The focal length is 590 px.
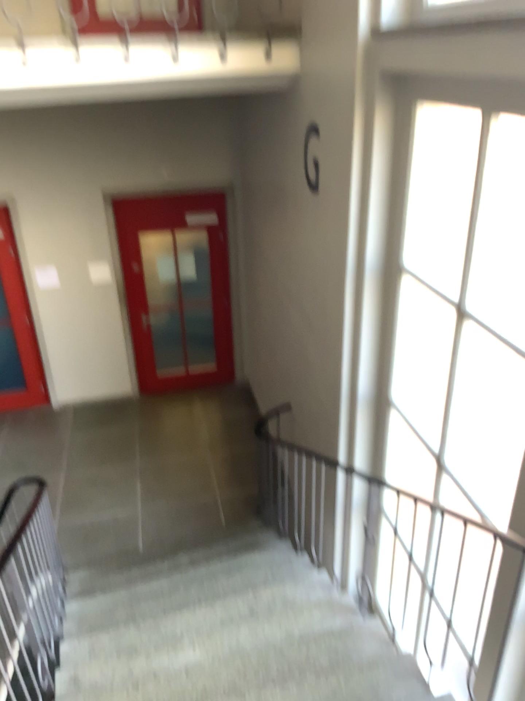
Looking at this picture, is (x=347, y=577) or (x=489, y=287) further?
(x=347, y=577)

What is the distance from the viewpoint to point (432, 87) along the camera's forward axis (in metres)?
2.59

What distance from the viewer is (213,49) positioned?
11.7 ft

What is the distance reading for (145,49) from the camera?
3426 mm

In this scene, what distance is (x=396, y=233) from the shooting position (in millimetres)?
3188

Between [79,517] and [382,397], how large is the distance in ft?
9.19

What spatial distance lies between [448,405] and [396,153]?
51.1 inches

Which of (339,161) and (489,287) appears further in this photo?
(339,161)

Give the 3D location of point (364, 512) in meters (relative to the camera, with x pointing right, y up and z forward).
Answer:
(0.52, -0.84, 3.04)

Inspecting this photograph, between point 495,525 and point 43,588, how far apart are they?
235cm

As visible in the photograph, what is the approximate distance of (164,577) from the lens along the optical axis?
4.06 m

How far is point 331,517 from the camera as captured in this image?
3.59m

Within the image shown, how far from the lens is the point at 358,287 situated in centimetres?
342

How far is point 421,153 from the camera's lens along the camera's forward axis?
283cm

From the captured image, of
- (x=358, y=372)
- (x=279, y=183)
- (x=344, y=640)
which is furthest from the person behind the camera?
(x=279, y=183)

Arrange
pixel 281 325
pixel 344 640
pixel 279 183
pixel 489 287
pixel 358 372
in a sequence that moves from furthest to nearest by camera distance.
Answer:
pixel 281 325 → pixel 279 183 → pixel 358 372 → pixel 344 640 → pixel 489 287

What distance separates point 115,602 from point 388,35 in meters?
3.58

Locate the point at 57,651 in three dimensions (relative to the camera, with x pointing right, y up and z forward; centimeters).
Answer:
(-108, -158, 308)

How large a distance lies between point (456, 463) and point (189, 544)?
2595 mm

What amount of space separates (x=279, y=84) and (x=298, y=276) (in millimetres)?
1305

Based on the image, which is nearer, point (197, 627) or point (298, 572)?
point (197, 627)

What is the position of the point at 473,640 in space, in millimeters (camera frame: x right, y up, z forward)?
(759, -1058, 2137)

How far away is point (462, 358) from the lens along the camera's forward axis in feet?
8.66
